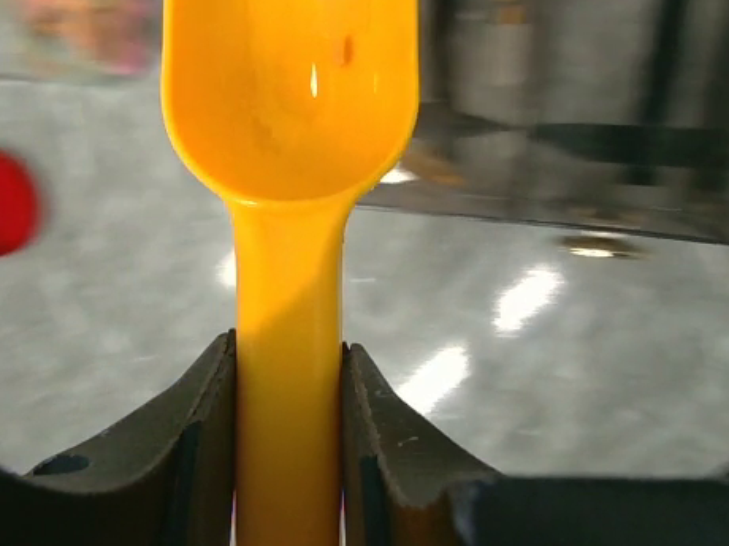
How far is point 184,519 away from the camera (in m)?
0.072

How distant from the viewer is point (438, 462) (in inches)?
3.16

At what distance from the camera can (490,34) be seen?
11.84 inches

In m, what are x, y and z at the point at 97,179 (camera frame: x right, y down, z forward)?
(-0.156, -0.055, 0.352)

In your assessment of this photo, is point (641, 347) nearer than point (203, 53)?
No

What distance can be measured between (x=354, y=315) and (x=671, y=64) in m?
0.196

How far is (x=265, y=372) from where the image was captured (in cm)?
12.7

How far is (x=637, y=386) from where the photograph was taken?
33.0cm

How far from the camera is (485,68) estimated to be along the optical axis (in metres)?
0.305

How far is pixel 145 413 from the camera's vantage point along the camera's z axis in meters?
0.095

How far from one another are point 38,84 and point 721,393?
406 mm

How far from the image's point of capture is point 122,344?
0.375 m

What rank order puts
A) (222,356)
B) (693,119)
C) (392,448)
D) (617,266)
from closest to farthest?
(392,448) < (222,356) < (693,119) < (617,266)

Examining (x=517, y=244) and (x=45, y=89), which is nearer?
(x=517, y=244)

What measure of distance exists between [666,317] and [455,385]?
0.111 meters

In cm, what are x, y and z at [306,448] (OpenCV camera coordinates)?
(-1.2, 3.6, 12.7)

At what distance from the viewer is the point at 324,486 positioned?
129mm

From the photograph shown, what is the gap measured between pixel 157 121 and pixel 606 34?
23.2 cm

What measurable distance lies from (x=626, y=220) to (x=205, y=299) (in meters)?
0.230

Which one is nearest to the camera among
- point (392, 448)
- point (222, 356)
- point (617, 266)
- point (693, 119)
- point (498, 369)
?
point (392, 448)

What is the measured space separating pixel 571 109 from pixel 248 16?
211 millimetres

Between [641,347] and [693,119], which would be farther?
[641,347]

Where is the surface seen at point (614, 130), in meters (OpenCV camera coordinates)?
(0.118, -0.068, 0.303)
